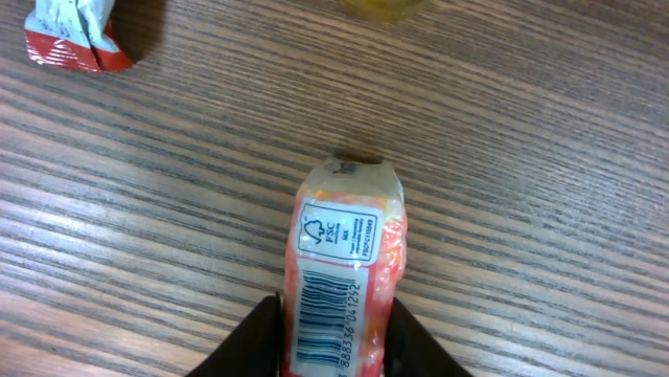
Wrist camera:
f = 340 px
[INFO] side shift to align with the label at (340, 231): Right 0.002m
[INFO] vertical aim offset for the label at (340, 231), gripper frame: Up 0.030m
